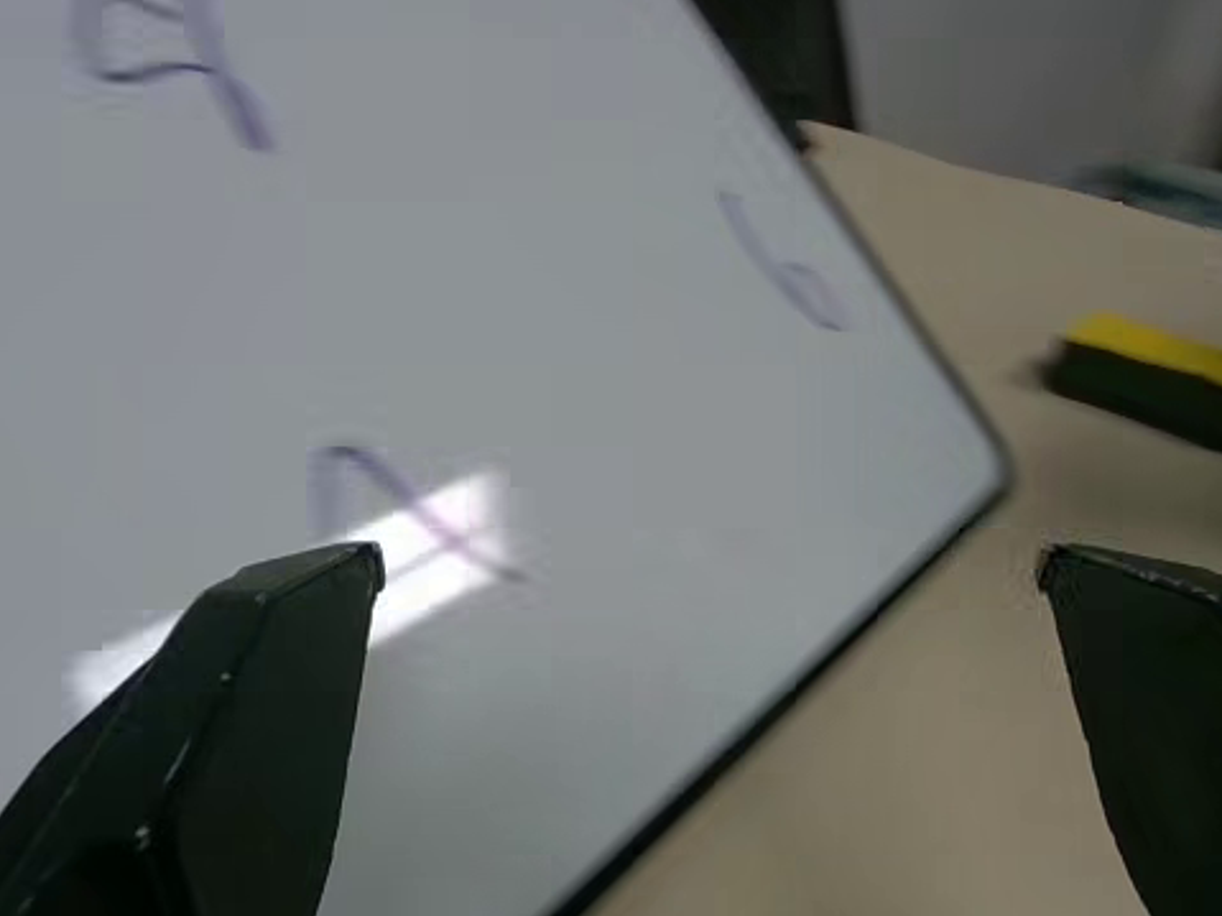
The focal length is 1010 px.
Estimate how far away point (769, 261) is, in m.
0.27
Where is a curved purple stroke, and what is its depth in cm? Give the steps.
Pixel: (799, 281)
Opposite edges: (717, 200), (845, 328)
Apparent size = √((845 − 717)² + (328 − 200)²) = 181 px
True size ≈ 5.0 cm
Depth = focal length × true size / apparent size = 1010 × 5.0 / 181 = 27.9 cm
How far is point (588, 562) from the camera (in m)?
0.19
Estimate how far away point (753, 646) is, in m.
0.20
